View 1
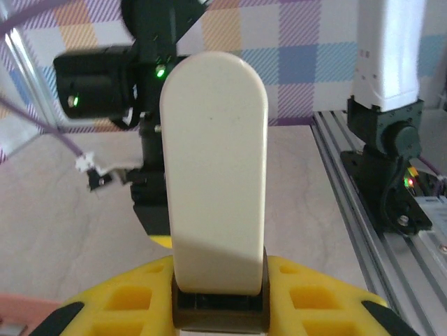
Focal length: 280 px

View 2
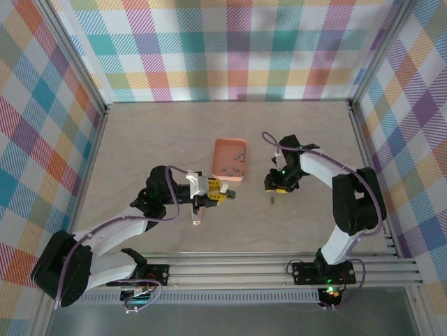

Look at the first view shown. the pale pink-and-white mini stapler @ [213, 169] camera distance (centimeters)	6.5
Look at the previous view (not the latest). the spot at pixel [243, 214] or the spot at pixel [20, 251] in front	spot at pixel [243, 214]
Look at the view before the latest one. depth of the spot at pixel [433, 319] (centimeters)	26.6
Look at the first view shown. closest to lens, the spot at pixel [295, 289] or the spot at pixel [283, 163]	spot at pixel [295, 289]
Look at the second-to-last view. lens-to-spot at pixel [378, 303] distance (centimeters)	6.2
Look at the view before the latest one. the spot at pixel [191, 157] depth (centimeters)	6.4
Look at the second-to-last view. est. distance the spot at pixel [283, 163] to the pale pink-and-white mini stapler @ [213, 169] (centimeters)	47.0
